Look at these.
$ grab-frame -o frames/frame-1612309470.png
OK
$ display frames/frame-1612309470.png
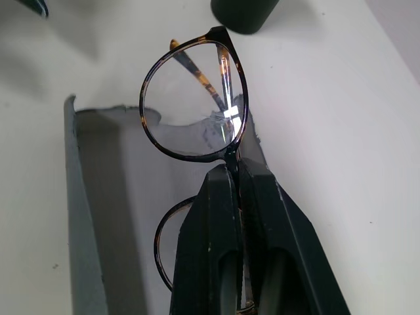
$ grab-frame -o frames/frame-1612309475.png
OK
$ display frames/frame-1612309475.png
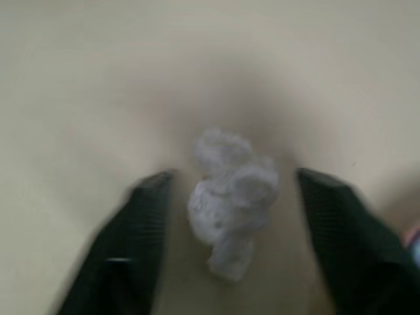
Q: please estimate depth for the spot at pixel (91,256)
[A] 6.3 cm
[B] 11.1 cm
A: [A]
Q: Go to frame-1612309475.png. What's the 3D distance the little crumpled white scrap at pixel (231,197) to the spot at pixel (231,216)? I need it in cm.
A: 0.7 cm
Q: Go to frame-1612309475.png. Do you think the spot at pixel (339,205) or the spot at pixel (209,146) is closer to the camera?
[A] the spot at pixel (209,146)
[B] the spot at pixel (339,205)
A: [B]
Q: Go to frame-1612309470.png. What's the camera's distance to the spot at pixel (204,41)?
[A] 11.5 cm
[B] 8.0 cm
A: [A]
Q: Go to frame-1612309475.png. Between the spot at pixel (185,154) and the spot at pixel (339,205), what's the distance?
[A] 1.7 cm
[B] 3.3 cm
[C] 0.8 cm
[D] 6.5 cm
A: [D]
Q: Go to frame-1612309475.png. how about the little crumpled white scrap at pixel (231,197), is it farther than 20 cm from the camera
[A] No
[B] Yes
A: [A]
